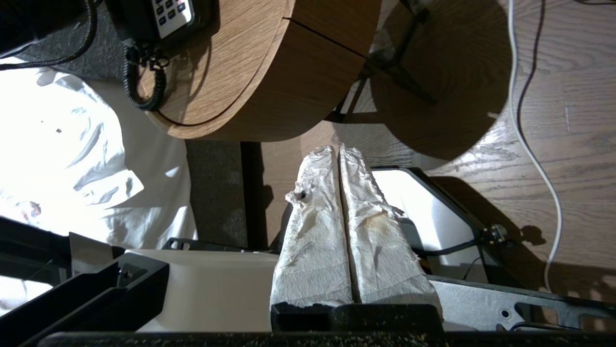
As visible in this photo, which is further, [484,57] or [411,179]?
[484,57]

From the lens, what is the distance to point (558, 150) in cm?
65.5

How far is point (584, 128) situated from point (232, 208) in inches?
37.22

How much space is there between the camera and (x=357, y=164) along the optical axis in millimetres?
112

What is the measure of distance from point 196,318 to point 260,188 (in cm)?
89.1

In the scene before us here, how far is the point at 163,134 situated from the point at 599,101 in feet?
3.36

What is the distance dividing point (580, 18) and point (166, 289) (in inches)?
34.44

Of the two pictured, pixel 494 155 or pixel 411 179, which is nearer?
pixel 411 179

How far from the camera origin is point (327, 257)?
78 millimetres

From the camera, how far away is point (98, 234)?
73.1 centimetres

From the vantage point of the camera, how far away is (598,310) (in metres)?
0.28

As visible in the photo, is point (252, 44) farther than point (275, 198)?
No

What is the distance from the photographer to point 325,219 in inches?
3.45

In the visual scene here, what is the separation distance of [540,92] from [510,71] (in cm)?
7.9

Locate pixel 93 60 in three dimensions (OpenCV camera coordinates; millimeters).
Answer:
(-500, -263, 716)

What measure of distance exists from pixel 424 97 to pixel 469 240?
0.41 meters

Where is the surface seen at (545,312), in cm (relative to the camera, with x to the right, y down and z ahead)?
(24.0, 14.0, 30.7)

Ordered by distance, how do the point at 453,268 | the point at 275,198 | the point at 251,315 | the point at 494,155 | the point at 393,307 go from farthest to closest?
the point at 275,198
the point at 494,155
the point at 453,268
the point at 251,315
the point at 393,307

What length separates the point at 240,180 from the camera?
3.516 ft

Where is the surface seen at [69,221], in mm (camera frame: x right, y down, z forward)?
(-559, 113, 719)

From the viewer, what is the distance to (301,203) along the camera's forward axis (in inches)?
3.73

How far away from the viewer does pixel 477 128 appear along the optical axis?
2.457ft

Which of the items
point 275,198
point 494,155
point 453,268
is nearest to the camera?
point 453,268
